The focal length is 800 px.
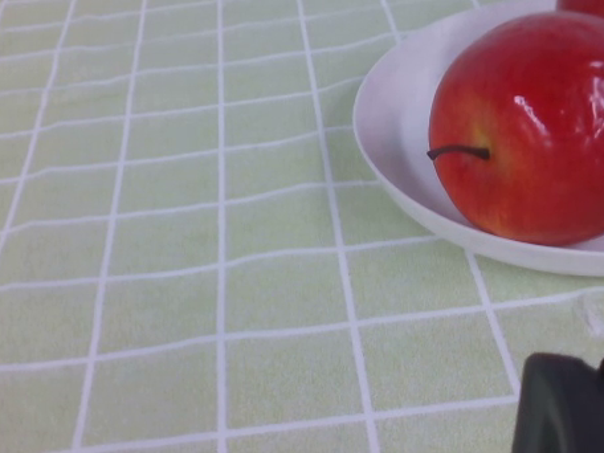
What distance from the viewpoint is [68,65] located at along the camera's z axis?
46.9 centimetres

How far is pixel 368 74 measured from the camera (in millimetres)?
379

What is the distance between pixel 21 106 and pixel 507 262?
28.3cm

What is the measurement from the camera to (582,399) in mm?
96

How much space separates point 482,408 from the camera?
0.837 feet

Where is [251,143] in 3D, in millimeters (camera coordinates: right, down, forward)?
(-24, -40, 384)

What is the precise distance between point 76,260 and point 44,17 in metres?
0.253

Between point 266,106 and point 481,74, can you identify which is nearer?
point 481,74

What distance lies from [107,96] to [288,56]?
0.101 m

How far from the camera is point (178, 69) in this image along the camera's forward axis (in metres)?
0.449

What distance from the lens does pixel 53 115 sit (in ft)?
1.401

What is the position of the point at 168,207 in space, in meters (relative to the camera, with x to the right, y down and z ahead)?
(-0.059, -0.009, 0.354)

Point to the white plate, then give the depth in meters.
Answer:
(415,152), 0.357 meters

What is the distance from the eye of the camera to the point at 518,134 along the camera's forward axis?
0.260 m

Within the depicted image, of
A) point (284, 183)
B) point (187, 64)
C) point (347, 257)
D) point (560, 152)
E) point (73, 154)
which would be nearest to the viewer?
point (560, 152)

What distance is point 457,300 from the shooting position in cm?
29.1

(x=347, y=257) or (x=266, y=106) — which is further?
(x=266, y=106)

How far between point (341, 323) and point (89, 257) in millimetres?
115
